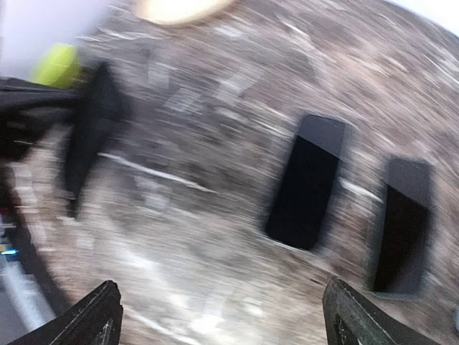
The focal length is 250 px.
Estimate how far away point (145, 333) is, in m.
0.233
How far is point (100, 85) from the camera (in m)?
0.166
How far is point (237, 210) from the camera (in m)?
0.259
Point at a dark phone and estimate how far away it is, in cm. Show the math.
Position in the image: (305, 180)
Opposite edges: (282, 173), (333, 189)
Span in pixels = sqrt((333 - 282)^2 + (189 - 173)^2) = 53 px
Physical span: about 5.5 cm
Distance from the camera = focal length * physical span / span in pixels = 250 * 5.5 / 53 = 25.9 cm
